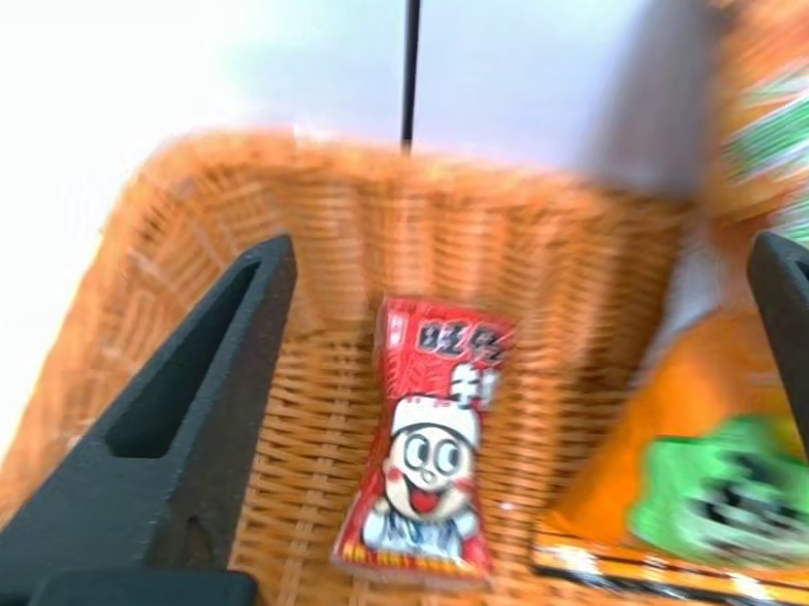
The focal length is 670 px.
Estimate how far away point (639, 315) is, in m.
0.24
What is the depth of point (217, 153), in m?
0.21
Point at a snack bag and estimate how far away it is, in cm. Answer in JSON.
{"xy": [413, 528], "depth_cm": 19.4}
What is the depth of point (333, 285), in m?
0.25
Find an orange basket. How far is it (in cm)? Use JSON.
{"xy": [541, 246], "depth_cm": 22.8}
